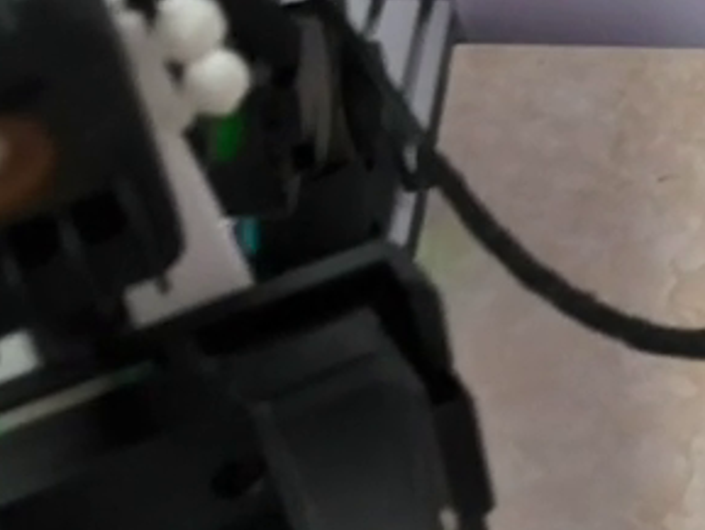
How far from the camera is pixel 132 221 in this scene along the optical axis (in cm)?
13.5

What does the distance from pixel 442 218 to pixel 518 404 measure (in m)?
0.119

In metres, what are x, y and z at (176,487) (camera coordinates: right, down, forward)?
(-0.024, 0.030, 0.167)

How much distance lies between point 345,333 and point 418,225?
1.394 ft

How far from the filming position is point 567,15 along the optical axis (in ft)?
2.390

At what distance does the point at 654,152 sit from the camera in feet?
2.017

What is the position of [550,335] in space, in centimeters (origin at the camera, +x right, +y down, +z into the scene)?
(8.6, 3.1, 53.6)

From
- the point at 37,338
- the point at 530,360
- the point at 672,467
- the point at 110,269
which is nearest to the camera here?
the point at 110,269

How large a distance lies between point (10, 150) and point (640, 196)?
0.503m

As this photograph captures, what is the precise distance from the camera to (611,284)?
0.555 m

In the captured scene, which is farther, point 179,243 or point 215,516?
point 215,516

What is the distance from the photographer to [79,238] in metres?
0.135

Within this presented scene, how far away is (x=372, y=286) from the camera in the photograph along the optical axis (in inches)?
7.38

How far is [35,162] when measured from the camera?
12.4 centimetres

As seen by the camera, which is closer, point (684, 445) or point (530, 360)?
point (684, 445)

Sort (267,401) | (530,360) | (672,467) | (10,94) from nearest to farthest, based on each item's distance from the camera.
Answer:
(10,94)
(267,401)
(672,467)
(530,360)

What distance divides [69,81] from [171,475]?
2.59 inches

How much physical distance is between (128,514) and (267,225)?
37.9 cm

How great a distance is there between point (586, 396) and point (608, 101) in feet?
0.659

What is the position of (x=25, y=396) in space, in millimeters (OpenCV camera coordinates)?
(-46, 18, 174)

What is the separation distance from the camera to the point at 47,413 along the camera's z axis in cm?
17.0

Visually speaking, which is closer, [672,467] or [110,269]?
[110,269]

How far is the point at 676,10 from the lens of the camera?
0.710 meters
